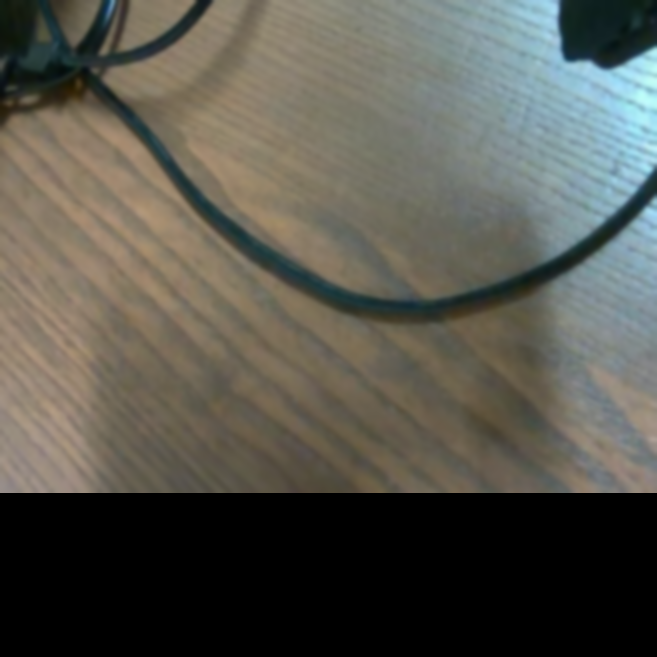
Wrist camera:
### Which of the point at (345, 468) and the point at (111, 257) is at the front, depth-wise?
The point at (345, 468).

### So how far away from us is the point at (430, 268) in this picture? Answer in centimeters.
19 cm.

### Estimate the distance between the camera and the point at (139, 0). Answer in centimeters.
25 cm.

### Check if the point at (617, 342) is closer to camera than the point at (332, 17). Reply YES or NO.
YES.

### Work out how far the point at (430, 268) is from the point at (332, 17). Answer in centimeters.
10 cm.

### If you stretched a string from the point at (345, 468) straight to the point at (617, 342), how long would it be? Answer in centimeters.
9 cm.

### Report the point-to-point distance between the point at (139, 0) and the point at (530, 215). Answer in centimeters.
18 cm.

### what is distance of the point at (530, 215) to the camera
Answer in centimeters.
18 cm.

